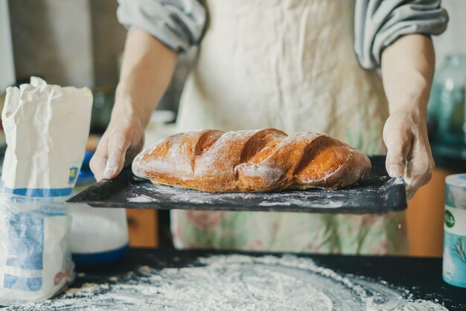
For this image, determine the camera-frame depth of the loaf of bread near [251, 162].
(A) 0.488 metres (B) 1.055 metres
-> (B) 1.055 metres
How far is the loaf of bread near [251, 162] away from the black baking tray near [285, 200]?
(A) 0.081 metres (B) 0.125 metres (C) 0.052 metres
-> (A) 0.081 metres
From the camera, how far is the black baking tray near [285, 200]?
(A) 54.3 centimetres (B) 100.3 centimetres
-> (B) 100.3 centimetres
